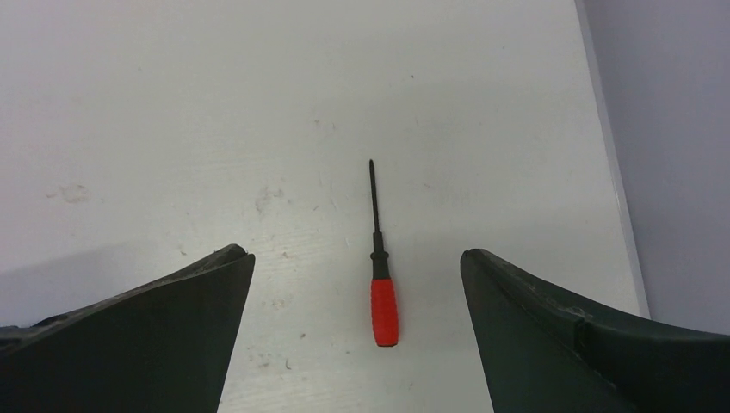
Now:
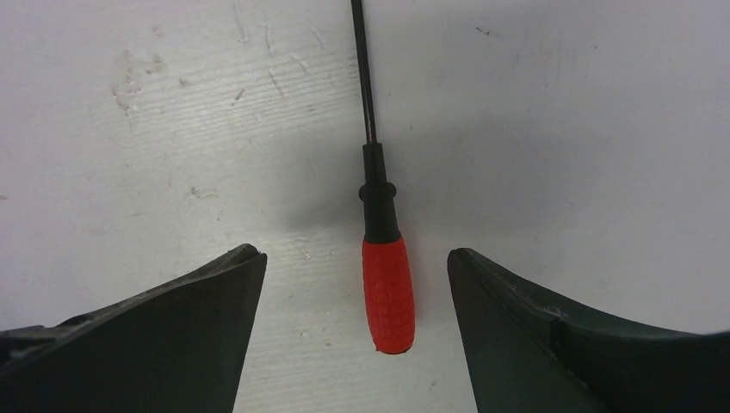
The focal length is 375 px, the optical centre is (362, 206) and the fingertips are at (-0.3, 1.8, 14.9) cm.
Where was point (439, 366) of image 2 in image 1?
[413, 370]
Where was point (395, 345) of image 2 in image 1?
[387, 339]
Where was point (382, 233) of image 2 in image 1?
[382, 274]
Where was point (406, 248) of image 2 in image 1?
[393, 289]
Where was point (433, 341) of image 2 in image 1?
[409, 351]
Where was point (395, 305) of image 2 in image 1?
[389, 314]
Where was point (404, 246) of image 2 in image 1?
[393, 288]
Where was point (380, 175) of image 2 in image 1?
[381, 246]
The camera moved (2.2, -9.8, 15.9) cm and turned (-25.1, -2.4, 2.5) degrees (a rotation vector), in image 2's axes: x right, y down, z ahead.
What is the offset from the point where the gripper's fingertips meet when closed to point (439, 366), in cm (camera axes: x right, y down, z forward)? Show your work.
Same point in image 1: (413, 370)
Lens distortion: small
With the camera's turn undone = (413, 370) rotated by (25.1, 2.4, -2.5) degrees = (428, 194)
Shift in y = 194 − 366 = -172 px
Pixels from centre = 194 − 206 = -12 px
Depth = (focal length × move down − pixels from centre × move ahead) ÷ shift = (375 × (-9.8) − (-12) × 15.9) ÷ (-172) = (-3675 − (-190.8)) ÷ (-172) = -3484.2 ÷ (-172) = 20.3 cm
Right of the camera = (x − centre x) × depth ÷ focal length = (439 − 362) × 20.3 ÷ 375 = 4.2 cm
Down from the camera = (y − centre y) × depth ÷ focal length = (366 − 206) × 20.3 ÷ 375 = 8.7 cm
From the fingertips = (right, down, depth) − fingertips = (4.2, 8.7, 20.3) − (-0.3, 1.8, 14.9) = (4.5, 6.9, 5.4) cm
Between the fingers? no
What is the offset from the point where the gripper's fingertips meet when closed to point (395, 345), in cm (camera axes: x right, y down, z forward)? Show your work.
Same point in image 1: (387, 339)
Lens distortion: small
With the camera's turn undone = (387, 339) rotated by (25.1, 2.4, -2.5) degrees = (403, 168)
Shift in y = 168 − 345 = -177 px
Pixels from centre = 168 − 206 = -38 px
Depth = (focal length × move down − pixels from centre × move ahead) ÷ shift = (375 × (-9.8) − (-38) × 15.9) ÷ (-177) = (-3675 − (-604.2)) ÷ (-177) = -3070.8 ÷ (-177) = 17.3 cm
Right of the camera = (x − centre x) × depth ÷ focal length = (395 − 362) × 17.3 ÷ 375 = 1.5 cm
Down from the camera = (y − centre y) × depth ÷ focal length = (345 − 206) × 17.3 ÷ 375 = 6.4 cm
From the fingertips = (right, down, depth) − fingertips = (1.5, 6.4, 17.3) − (-0.3, 1.8, 14.9) = (1.8, 4.6, 2.4) cm
Between the fingers? no
